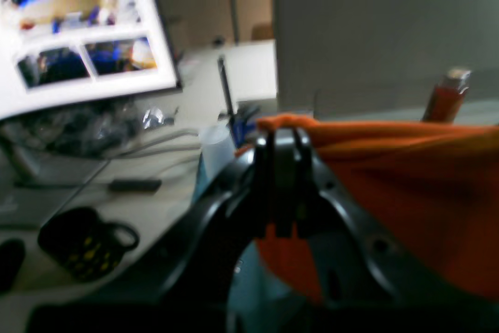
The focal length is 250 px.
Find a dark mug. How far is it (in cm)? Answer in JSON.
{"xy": [85, 242], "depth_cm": 36.7}
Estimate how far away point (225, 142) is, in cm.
47.4
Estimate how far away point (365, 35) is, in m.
0.567
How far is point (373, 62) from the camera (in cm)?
60.7
